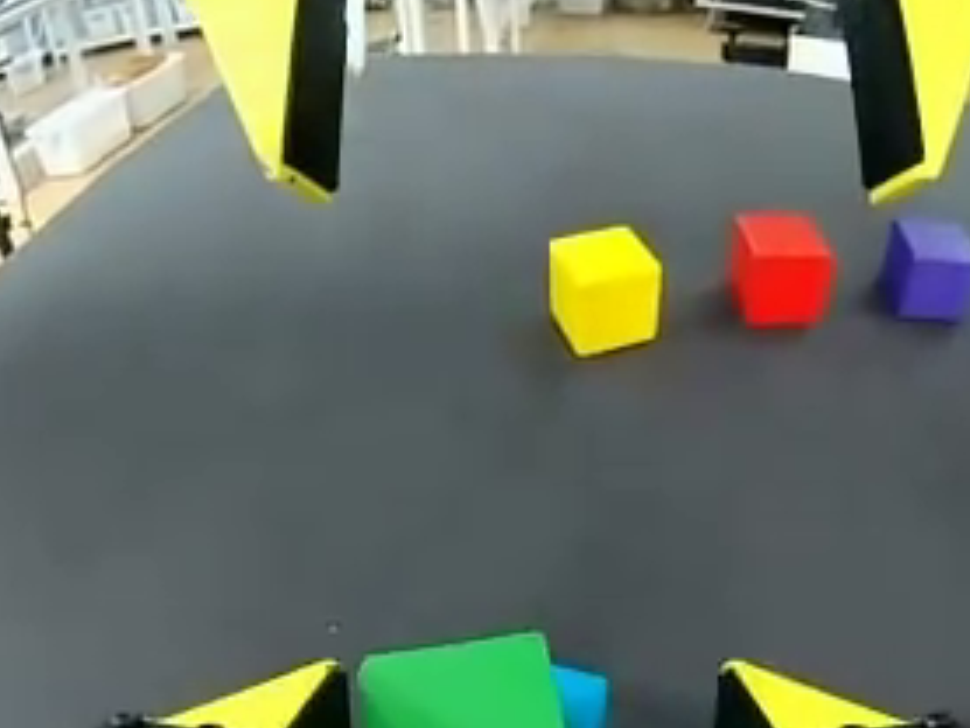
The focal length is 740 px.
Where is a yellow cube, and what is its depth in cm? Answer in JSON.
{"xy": [600, 267], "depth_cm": 24.4}
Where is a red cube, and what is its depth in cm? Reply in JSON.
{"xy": [782, 257], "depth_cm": 25.0}
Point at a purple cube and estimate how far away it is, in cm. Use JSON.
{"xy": [929, 278], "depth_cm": 25.8}
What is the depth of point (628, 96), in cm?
44.1
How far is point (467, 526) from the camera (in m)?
0.203
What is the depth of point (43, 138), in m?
2.250
